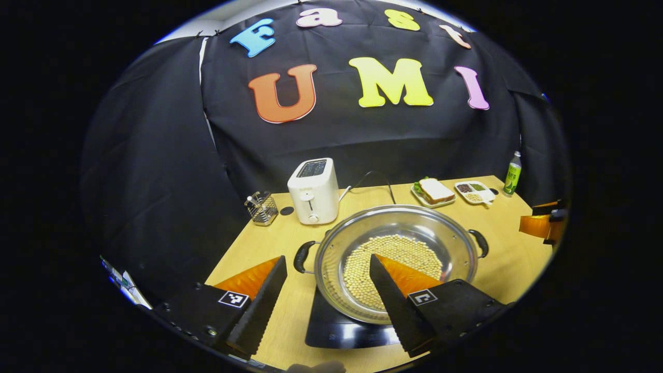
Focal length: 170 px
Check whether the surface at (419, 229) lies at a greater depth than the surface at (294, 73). no
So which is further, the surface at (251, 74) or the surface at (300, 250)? surface at (251, 74)
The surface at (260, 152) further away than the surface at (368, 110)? yes
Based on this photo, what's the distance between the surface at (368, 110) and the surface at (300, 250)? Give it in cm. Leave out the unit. 67
